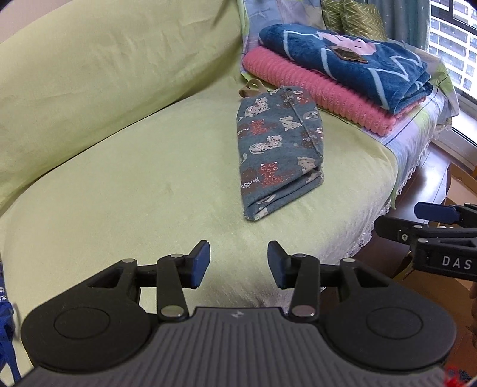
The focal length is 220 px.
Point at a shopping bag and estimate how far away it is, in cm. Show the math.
Position in the image: (277, 155)
Edge pixels: (239, 155), (323, 150)
Span in the image = √((323 - 239)² + (155 - 150)²) = 84 px
Physical span ≈ 13.3 cm
Depth = focal length × physical span / span in the image = 220 × 13.3 / 84 = 34.8 cm
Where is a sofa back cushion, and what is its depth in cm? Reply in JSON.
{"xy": [104, 68], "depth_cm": 42.5}
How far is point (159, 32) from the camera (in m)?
0.45
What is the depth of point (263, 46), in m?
0.60
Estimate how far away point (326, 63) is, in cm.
43.2
